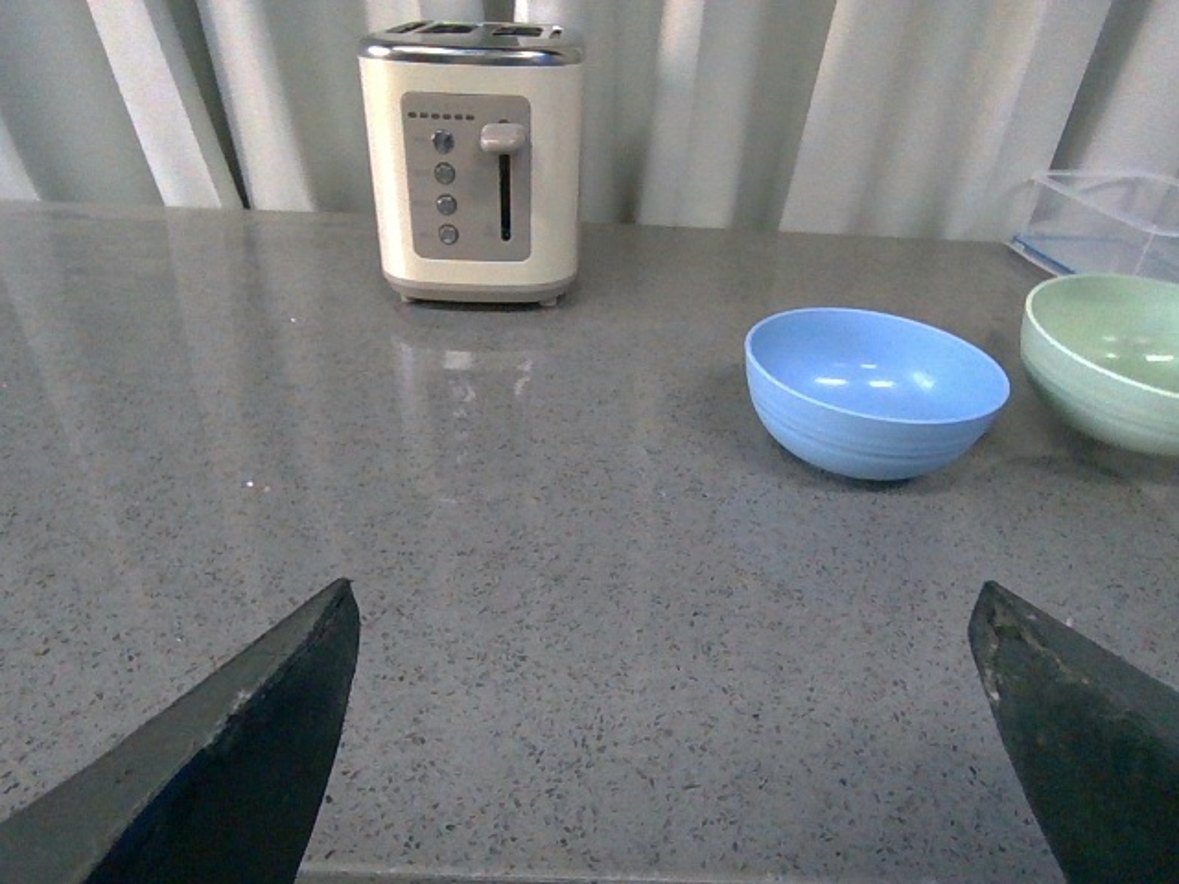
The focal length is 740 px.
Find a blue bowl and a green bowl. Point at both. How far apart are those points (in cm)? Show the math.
Blue bowl: at (870, 395), depth ≈ 43.5 cm
Green bowl: at (1098, 336), depth ≈ 45.0 cm
Difference across the image ≈ 15.3 cm
Depth difference = 45.0 - 43.5 = 1.5 cm
Distance = sqrt(difference across the image^2 + depth difference^2) = sqrt(15.3^2 + 1.5^2) = 15.4 cm
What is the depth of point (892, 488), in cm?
38.5
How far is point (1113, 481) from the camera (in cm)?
40.0
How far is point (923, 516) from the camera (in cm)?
36.6
